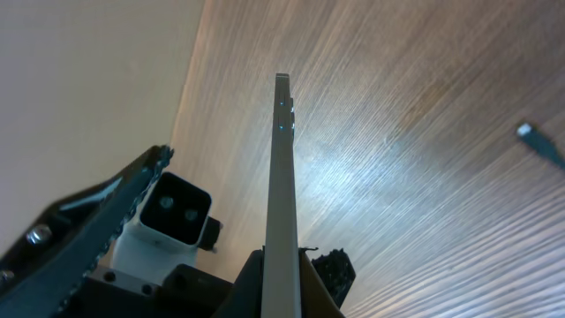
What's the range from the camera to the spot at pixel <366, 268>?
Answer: 15.4 inches
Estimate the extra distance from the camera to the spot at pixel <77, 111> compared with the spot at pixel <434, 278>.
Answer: 5.5 inches
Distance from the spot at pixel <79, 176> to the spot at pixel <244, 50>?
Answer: 16.6 inches
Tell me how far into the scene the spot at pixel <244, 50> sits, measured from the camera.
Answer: 17.6 inches
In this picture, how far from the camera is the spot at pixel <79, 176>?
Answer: 22.4 inches
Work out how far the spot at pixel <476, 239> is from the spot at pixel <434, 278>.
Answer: 2.8 inches
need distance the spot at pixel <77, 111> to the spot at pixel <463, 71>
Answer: 21.6 inches
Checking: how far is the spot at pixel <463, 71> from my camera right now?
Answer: 10.5 inches
